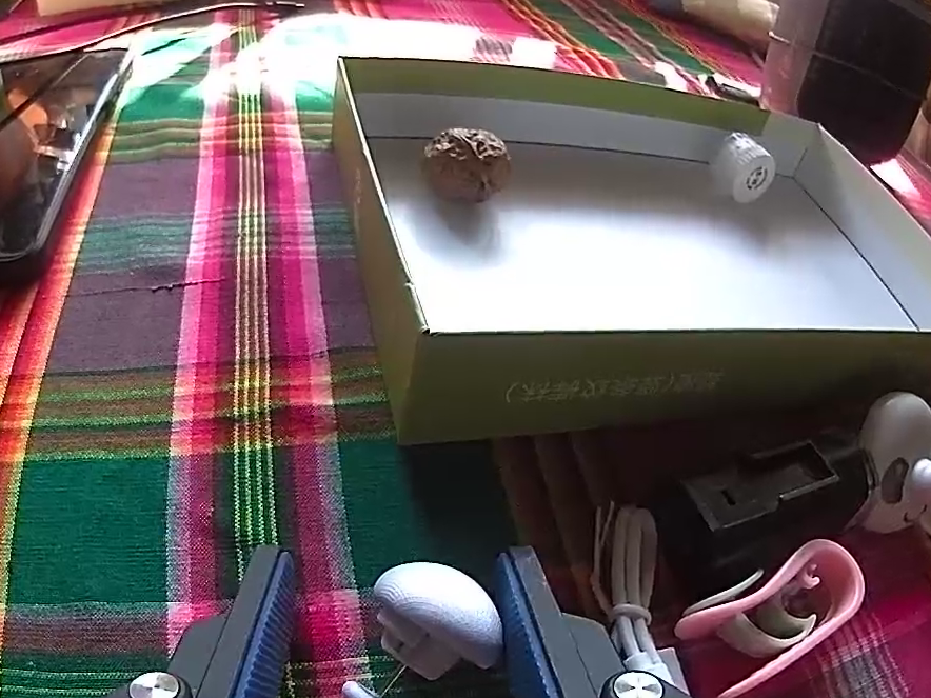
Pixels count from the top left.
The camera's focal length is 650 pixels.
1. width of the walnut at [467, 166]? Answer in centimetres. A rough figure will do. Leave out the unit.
3
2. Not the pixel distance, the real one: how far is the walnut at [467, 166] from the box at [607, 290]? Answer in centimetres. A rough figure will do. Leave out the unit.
6
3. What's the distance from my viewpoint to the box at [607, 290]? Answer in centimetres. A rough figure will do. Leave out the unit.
19
